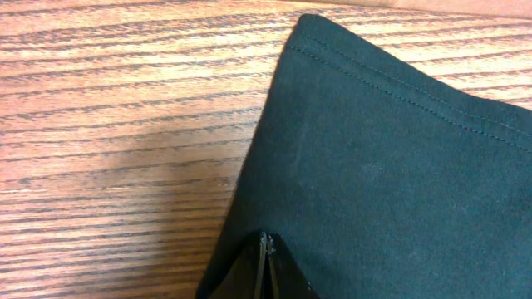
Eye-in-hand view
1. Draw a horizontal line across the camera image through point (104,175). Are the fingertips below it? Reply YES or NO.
YES.
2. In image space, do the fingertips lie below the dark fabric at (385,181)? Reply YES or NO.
YES.
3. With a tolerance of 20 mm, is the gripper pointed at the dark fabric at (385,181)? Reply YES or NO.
NO.
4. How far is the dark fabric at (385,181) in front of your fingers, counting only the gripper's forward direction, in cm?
2.6
